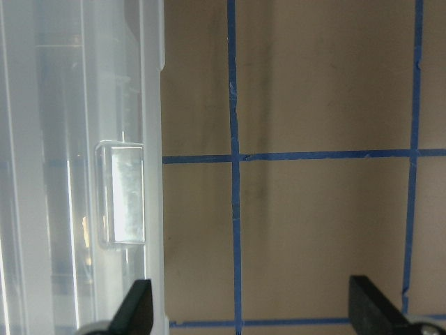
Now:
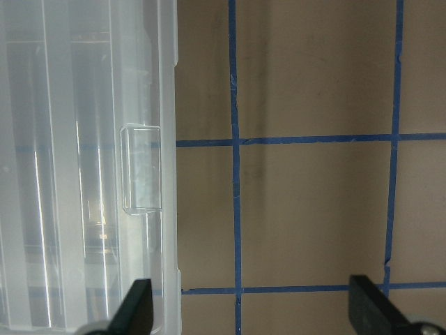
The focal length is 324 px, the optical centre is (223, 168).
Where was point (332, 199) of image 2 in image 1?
[343, 222]
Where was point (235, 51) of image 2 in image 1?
[235, 57]
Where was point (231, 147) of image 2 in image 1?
[229, 164]
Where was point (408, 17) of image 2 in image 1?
[428, 19]
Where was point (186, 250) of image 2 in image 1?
[179, 279]
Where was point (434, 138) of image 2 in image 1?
out of view
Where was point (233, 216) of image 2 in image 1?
[232, 241]
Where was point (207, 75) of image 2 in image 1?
[203, 82]
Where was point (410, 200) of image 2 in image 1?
[430, 223]
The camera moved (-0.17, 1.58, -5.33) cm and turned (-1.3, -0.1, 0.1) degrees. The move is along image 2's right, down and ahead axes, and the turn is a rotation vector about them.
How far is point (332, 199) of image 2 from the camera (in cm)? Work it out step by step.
Match in image 1: (343, 222)
Lens distortion: small
Without the rotation = (343, 222) rotated by (1.3, 0.1, -0.1) degrees = (343, 214)
Parallax in y = 214 − 199 = 15 px
Pixels from centre = 214 − 168 = 46 px
Depth = (focal length × move down − pixels from centre × move ahead) ÷ parallax = (324 × 1.58 − 46 × (-5.33)) ÷ 15 = (511.92 − (-245.18)) ÷ 15 = 757.1 ÷ 15 = 50.5 cm
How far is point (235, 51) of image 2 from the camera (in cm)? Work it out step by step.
Match in image 1: (235, 57)
Lens distortion: small
Without the rotation = (235, 57) rotated by (1.3, 0.1, -0.1) degrees = (235, 49)
Parallax in y = 49 − 51 = -2 px, too small to triangulate
Depth by eye ≈ 46.2 cm
